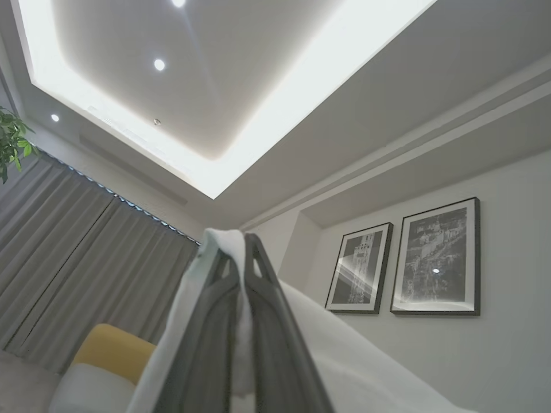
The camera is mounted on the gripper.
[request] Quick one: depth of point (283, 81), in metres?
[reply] The camera is 1.960 metres from point (283, 81).
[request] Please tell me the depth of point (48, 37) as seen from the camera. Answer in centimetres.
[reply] Point (48, 37) sits about 215.7 centimetres away.
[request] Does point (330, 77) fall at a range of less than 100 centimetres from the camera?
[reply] no
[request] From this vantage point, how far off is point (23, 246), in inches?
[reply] Around 104.1 inches.
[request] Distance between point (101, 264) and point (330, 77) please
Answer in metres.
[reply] Straight line: 3.049 metres.
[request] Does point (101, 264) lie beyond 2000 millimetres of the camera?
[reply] yes
